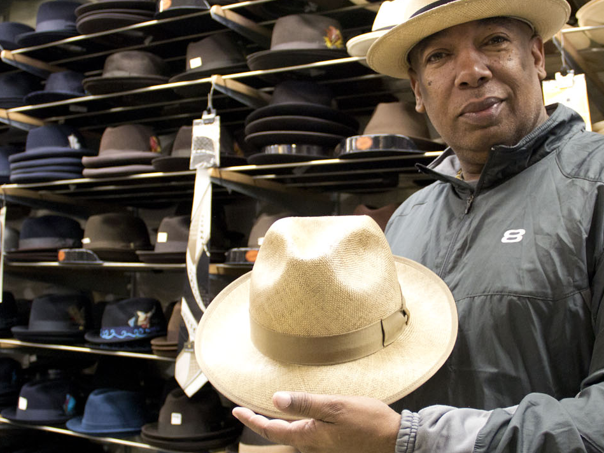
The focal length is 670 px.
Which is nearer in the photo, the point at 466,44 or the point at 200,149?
the point at 466,44

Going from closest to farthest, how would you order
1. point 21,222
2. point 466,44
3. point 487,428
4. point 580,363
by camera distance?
point 487,428 < point 580,363 < point 466,44 < point 21,222

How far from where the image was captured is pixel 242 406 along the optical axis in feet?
3.61

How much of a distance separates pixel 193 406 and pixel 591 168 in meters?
2.21

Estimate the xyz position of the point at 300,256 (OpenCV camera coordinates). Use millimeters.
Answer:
(-1, 47, 1064)

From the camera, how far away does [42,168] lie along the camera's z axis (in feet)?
11.2

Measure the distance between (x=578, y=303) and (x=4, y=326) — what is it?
3575mm

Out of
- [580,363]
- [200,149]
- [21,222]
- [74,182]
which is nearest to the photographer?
[580,363]

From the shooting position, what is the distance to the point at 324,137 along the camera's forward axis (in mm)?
2658

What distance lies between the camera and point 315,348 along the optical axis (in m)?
1.03

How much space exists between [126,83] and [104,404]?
4.94 ft

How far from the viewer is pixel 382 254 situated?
1.10 metres

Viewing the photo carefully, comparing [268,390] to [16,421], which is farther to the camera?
[16,421]

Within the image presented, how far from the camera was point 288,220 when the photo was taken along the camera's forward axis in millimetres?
1168

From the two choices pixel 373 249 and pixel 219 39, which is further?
pixel 219 39

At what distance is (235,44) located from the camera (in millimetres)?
3046

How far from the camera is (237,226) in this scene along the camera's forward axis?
355cm

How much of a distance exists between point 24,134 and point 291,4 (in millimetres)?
2195

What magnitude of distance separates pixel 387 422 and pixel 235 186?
6.59 feet

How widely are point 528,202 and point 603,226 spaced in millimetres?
147

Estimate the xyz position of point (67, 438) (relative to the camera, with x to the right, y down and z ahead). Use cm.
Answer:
(-128, 116, 374)

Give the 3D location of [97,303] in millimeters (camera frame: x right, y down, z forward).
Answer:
(-1152, 440, 3893)

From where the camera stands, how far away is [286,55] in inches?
104
